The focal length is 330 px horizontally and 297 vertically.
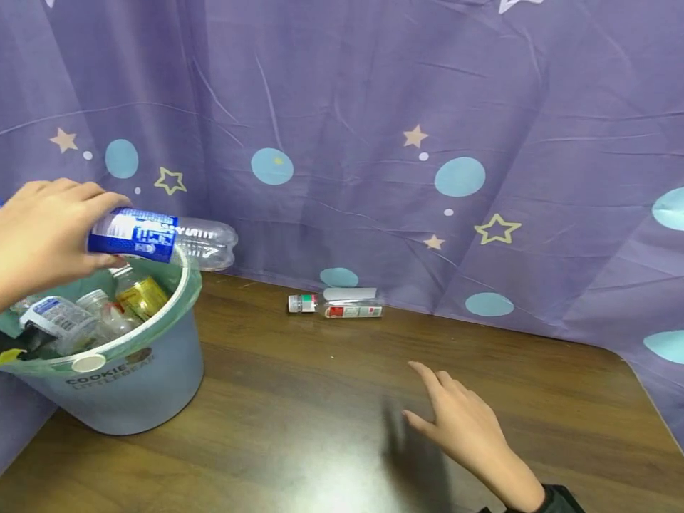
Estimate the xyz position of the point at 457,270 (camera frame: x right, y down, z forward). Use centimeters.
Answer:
(21.5, 2.9, 67.3)

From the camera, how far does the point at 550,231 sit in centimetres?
58.5

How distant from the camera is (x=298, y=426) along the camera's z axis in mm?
544

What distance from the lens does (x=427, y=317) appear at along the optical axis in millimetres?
785

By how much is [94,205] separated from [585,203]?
0.635 meters

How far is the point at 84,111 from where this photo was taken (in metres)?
0.426

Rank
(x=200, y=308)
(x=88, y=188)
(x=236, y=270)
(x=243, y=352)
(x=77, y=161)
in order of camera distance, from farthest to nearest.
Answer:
(x=236, y=270) > (x=200, y=308) > (x=243, y=352) > (x=77, y=161) > (x=88, y=188)

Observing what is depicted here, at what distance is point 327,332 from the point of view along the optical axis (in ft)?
2.322

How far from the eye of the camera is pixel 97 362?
312mm

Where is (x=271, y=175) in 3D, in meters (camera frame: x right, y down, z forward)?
(-0.122, -0.155, 0.561)

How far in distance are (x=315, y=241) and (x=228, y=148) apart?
252 mm

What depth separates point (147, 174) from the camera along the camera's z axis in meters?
0.593

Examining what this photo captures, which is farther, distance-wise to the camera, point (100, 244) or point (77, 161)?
point (77, 161)

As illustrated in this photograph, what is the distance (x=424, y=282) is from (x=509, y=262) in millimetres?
159

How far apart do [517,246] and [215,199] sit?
21.89 inches

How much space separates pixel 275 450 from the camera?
1.676 feet

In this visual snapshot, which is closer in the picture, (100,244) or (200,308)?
(100,244)

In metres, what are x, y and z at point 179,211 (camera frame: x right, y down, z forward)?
(-0.356, -0.109, 0.689)

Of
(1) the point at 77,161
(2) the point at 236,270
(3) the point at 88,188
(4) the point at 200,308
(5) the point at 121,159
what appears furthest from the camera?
(2) the point at 236,270

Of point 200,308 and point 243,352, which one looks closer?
point 243,352

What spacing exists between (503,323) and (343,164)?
20.32 inches

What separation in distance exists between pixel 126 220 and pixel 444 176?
0.461 m

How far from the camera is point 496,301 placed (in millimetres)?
713
